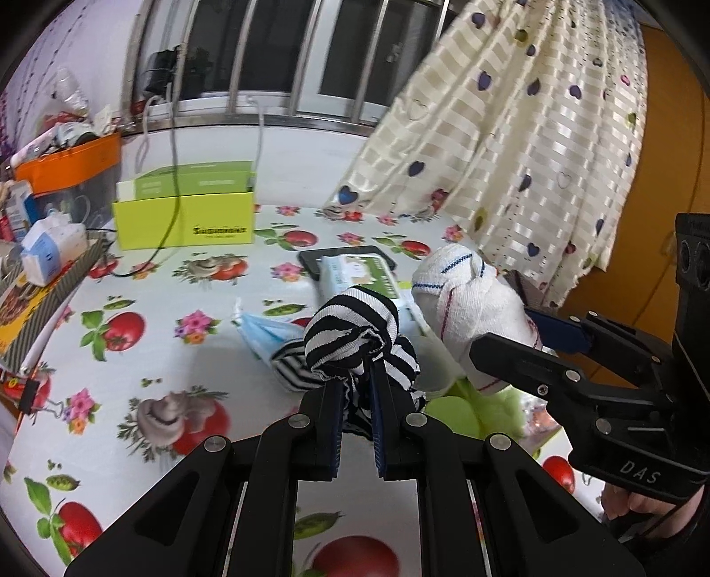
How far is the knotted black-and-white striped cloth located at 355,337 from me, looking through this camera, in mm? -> 104 millimetres
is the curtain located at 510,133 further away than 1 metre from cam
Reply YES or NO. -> NO
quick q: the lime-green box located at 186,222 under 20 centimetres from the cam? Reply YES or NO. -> NO
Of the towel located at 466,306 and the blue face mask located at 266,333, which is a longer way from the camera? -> The blue face mask
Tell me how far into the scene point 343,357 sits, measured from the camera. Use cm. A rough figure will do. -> 10 centimetres
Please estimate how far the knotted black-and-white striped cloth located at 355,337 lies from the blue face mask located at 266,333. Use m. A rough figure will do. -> 0.19 metres
